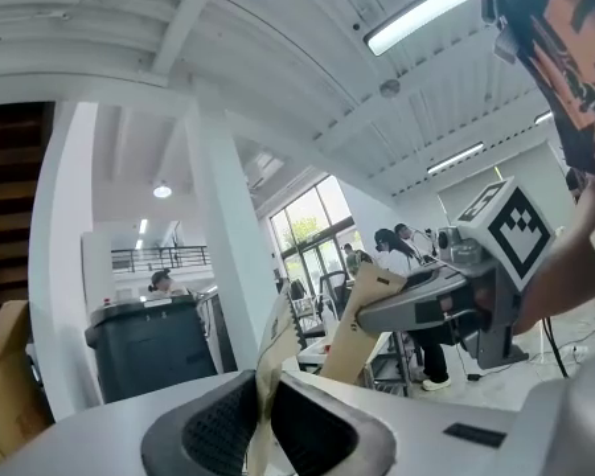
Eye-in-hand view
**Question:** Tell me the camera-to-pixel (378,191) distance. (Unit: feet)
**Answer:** 15 ft

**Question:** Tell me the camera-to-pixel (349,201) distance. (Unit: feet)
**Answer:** 20 ft

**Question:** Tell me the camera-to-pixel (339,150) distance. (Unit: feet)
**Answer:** 10 ft

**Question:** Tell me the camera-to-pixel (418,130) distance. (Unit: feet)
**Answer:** 9 ft

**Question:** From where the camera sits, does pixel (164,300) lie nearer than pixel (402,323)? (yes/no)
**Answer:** no

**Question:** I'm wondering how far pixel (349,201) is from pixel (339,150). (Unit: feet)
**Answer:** 10 ft

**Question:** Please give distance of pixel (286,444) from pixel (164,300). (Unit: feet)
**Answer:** 3 ft

